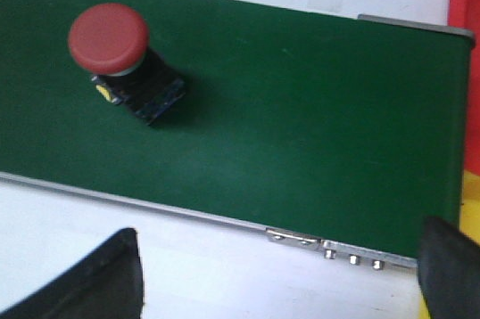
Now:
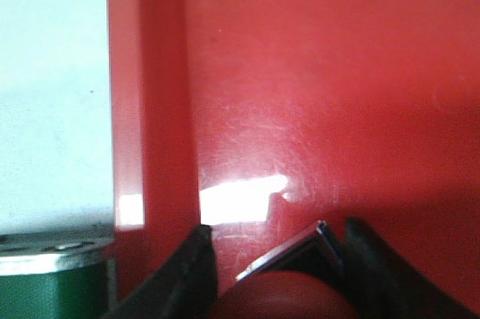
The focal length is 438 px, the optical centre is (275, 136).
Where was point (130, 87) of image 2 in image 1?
[464, 2]
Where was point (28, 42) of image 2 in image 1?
out of view
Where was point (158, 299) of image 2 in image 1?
on the gripper
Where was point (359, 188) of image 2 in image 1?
out of view
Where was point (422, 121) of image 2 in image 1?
out of view
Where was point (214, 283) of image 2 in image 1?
on the gripper
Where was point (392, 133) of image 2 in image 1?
out of view
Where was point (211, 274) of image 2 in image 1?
on the gripper
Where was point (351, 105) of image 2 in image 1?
out of view
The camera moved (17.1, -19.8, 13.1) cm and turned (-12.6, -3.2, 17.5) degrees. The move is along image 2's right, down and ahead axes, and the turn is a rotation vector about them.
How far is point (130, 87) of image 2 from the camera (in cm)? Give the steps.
Same point in image 1: (464, 2)
Lens distortion: small
Without the rotation = (464, 2) rotated by (12.6, 3.2, -17.5) degrees = (445, -182)
Shift in x = 445 - 130 = 315 px
Pixels from centre = 445 - 275 = 170 px
Depth = (focal length × move right - pixels from centre × move ahead) / shift = (438 × 17.1 - 170 × 13.1) / 315 = (7489.8 - 2227) / 315 = 5262.8 / 315 = 16.7 cm
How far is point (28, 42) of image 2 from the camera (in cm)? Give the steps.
Same point in image 1: out of view, so can't triangulate
Depth ≈ 21.0 cm
